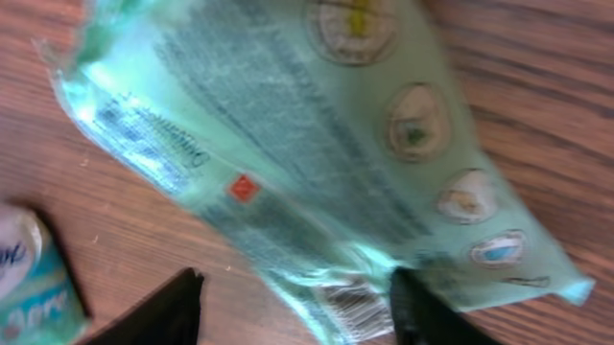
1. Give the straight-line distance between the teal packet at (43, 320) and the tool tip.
About 12cm.
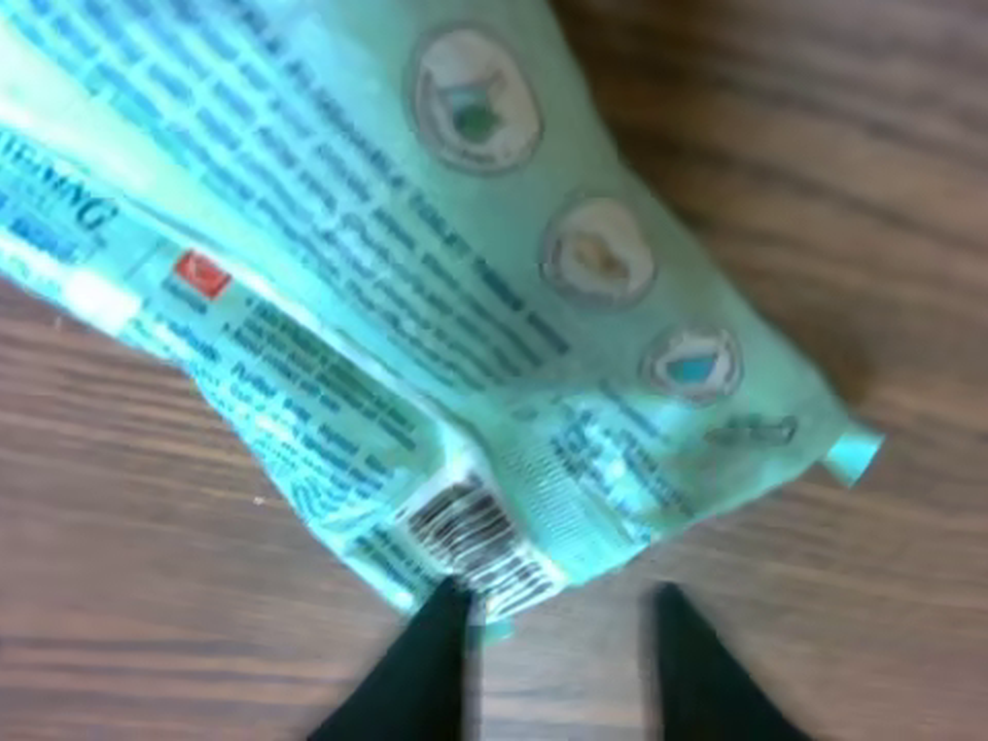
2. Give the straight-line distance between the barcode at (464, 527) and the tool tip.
About 2cm.
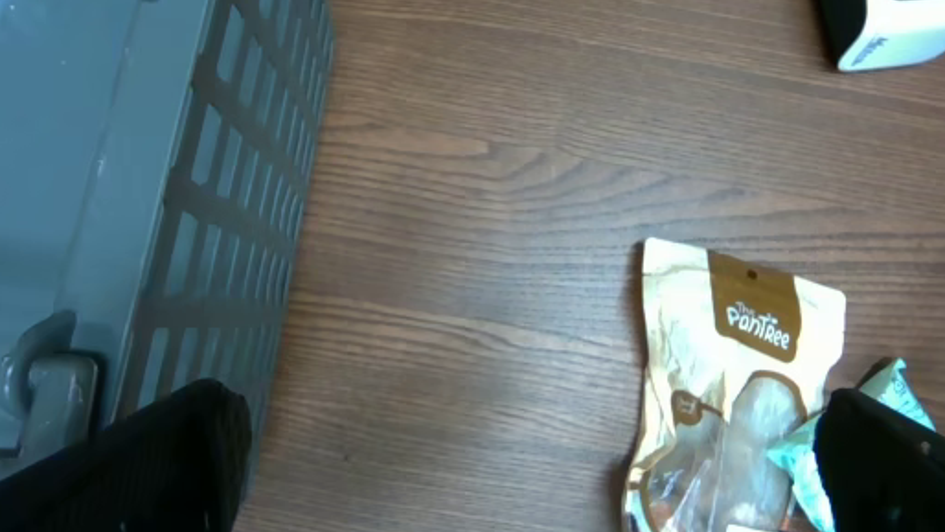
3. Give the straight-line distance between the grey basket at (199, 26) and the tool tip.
About 14cm.
